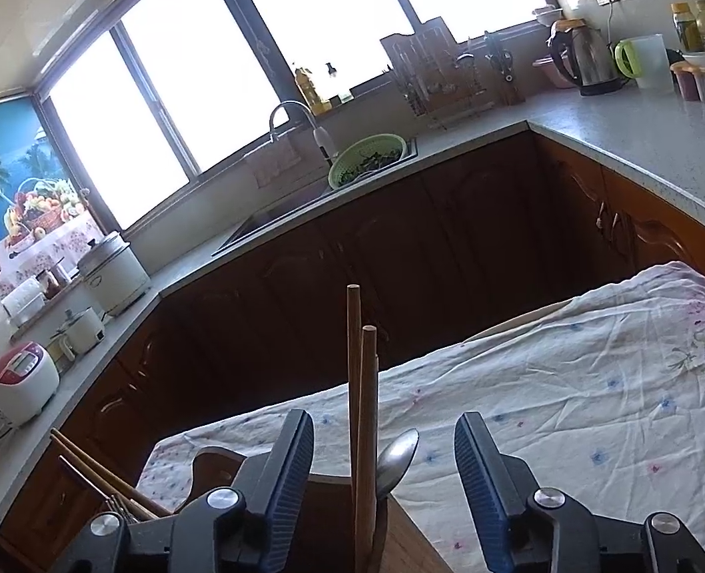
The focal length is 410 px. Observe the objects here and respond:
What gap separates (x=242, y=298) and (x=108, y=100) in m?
1.536

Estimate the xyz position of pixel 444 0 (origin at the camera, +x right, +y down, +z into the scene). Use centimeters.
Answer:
(38.3, -129.7, 148.6)

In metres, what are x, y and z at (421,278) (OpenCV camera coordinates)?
(0.225, -0.026, 1.335)

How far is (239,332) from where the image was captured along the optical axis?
4.971 ft

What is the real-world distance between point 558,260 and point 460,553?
1189 millimetres

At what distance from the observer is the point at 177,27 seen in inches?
65.58

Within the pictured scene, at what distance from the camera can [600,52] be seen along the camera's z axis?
36.51 inches

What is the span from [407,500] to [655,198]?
54.4 centimetres

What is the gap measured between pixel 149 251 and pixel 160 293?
729 millimetres

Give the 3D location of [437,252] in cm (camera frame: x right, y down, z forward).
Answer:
(26.8, -11.0, 128.2)

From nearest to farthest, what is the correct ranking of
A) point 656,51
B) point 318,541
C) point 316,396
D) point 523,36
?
1. point 318,541
2. point 316,396
3. point 656,51
4. point 523,36

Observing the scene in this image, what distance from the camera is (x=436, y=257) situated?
50.82 inches

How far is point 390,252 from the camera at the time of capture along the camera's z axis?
130.1 centimetres

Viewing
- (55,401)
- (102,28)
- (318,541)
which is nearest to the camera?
(318,541)

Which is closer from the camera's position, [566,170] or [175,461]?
[175,461]

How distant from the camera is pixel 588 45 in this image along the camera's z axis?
36.73 inches

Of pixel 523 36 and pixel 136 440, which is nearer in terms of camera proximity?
pixel 136 440

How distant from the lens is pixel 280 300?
1431mm

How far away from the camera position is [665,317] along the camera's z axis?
0.310m

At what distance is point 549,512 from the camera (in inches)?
2.40

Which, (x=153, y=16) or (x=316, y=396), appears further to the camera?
(x=153, y=16)

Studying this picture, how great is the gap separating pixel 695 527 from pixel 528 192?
1.121 meters

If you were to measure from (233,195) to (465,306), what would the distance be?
1.178m
